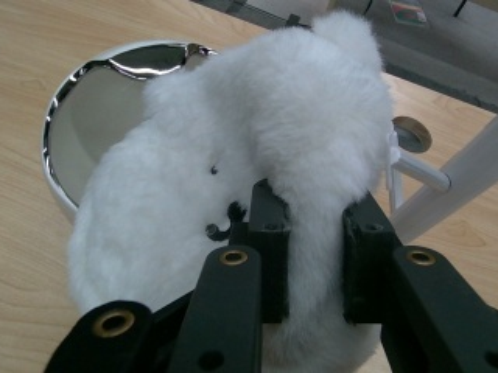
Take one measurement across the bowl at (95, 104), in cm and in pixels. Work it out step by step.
Real size ≈ 9.1 cm
Edges: (46, 176), (161, 41)
Size in pixels = √((161 - 46)² + (176 - 41)²) = 177 px
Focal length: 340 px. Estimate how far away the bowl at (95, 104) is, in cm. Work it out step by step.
Distance from the camera = focal length · real size / size in pixels = 340 · 9.1 / 177 = 17.5 cm
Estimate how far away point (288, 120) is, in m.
0.095
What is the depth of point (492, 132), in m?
0.122
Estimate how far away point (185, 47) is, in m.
0.187
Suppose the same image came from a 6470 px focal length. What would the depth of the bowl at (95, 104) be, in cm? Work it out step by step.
Distance from the camera = focal length · real size / size in pixels = 6470 · 9.1 / 177 = 332.6 cm
